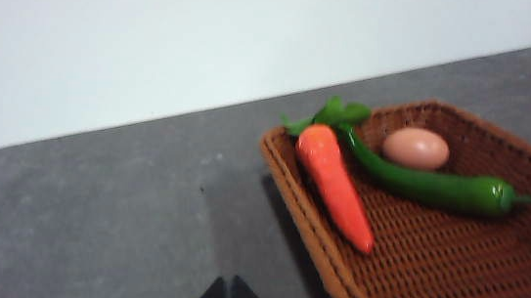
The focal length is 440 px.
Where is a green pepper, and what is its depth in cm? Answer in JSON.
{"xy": [483, 195], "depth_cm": 33.3}
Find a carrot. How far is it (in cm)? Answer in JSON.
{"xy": [316, 147], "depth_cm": 40.1}
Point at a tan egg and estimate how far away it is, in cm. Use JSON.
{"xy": [416, 148], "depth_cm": 40.7}
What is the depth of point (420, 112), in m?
0.452
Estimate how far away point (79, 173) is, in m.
0.589
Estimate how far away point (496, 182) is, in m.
0.334
